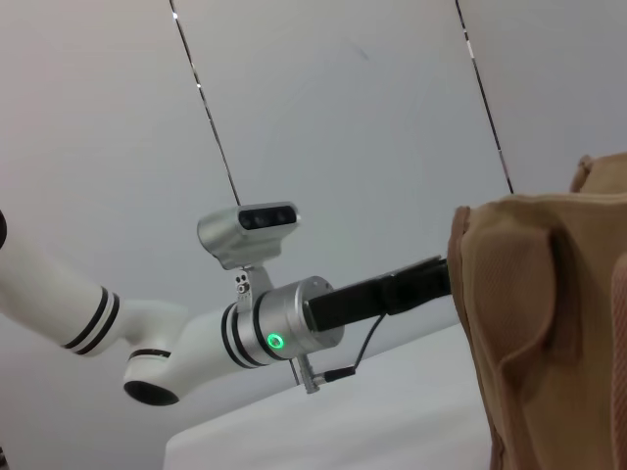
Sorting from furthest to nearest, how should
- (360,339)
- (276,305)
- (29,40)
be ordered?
(360,339) → (29,40) → (276,305)

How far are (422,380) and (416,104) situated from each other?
407 millimetres

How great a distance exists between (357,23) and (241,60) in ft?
0.583

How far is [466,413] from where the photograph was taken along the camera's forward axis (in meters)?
0.603

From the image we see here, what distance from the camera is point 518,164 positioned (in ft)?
2.941

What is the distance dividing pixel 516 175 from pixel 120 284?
59.9 cm

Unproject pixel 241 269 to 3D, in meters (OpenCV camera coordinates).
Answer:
(-0.069, 0.029, 0.522)

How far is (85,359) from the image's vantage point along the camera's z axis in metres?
0.798

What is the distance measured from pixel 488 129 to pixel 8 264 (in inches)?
27.47

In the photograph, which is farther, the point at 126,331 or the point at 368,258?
the point at 368,258

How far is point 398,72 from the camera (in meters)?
0.880

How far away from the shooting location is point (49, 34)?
775mm

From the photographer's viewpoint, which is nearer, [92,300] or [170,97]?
[92,300]

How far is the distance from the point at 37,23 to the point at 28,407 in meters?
0.501

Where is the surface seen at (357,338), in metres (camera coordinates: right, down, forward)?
(0.055, 0.152, 0.884)

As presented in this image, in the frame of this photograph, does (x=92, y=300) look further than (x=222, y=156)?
No

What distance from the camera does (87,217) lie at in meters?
0.792

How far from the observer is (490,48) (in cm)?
87.4

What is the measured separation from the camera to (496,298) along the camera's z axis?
12.54 inches

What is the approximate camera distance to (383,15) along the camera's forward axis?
87.2 centimetres

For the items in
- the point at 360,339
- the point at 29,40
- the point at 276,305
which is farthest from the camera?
the point at 360,339

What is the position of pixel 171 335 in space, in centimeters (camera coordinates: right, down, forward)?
(-13.6, 9.0, 54.5)

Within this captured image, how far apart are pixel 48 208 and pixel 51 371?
8.49 inches
